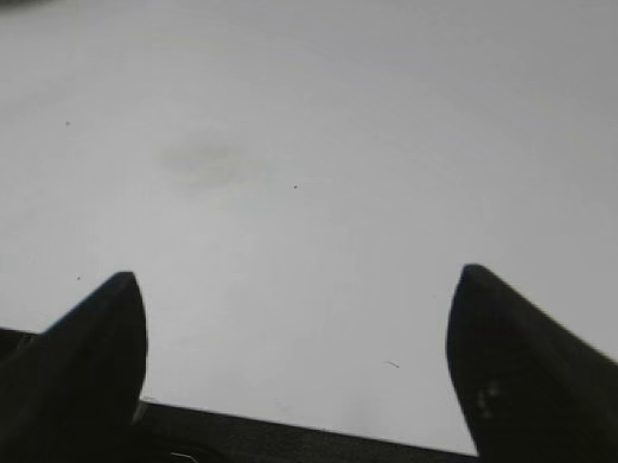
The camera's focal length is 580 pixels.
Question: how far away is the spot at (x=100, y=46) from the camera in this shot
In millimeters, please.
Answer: 347

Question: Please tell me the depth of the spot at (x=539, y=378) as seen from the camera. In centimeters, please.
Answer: 8.5

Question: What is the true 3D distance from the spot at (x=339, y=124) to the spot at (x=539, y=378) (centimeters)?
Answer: 25.3

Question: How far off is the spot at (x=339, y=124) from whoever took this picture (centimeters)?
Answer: 32.4

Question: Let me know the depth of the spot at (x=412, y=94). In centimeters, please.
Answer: 32.7

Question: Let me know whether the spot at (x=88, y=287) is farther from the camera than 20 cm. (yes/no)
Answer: yes

